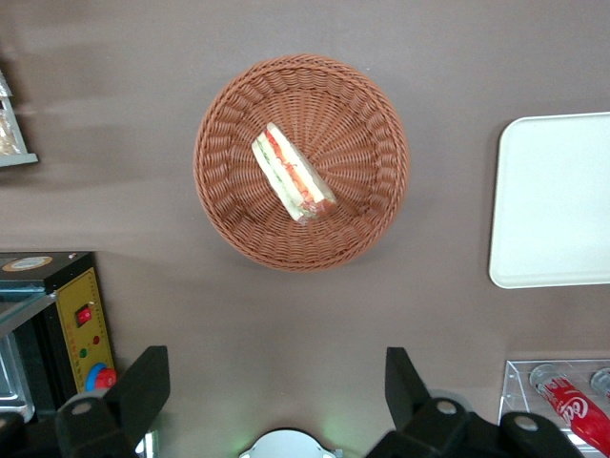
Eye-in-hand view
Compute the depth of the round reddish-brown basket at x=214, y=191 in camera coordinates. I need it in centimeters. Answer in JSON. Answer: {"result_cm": 52.9}
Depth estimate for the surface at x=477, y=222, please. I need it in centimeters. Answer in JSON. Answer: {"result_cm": 57.4}
